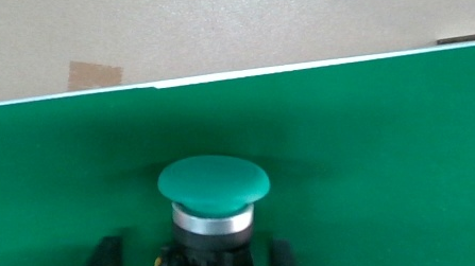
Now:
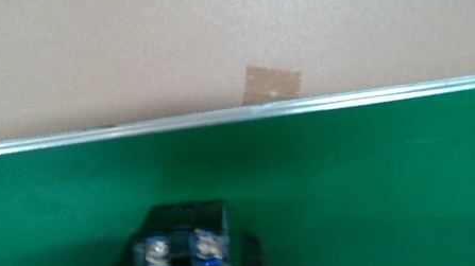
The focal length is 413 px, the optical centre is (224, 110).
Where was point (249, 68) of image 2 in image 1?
[72, 62]
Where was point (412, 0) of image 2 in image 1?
[226, 1]
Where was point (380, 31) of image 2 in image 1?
[197, 29]
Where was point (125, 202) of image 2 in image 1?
out of view
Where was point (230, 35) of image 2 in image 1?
[52, 30]
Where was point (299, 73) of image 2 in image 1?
[120, 68]
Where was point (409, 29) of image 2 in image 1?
[224, 28]
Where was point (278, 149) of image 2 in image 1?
[36, 132]
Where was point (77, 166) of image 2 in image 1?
out of view
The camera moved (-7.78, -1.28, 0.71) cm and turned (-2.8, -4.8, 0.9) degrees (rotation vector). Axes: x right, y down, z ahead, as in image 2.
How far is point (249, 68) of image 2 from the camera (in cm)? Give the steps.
Match in image 1: (72, 62)
Lens distortion: small
With the camera's turn undone = (72, 62) rotated by (2.8, 4.8, -0.9) degrees = (108, 45)
Parallax in x = 108 − 249 = -141 px
Pixels from centre = 108 − 224 = -116 px
Depth = (focal length × move right − pixels from centre × move ahead) ÷ parallax = (413 × (-7.78) − (-116) × 0.71) ÷ (-141) = (-3213.14 − (-82.36)) ÷ (-141) = -3130.78 ÷ (-141) = 22.2 cm
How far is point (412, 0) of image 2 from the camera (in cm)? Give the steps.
Match in image 1: (226, 1)
Lens distortion: small
With the camera's turn undone = (226, 1) rotated by (2.8, 4.8, -0.9) degrees = (259, -22)
Parallax in x = 259 − 412 = -153 px
Pixels from centre = 259 − 224 = 35 px
Depth = (focal length × move right − pixels from centre × move ahead) ÷ parallax = (413 × (-7.78) − 35 × 0.71) ÷ (-153) = (-3213.14 − 24.85) ÷ (-153) = -3237.99 ÷ (-153) = 21.2 cm
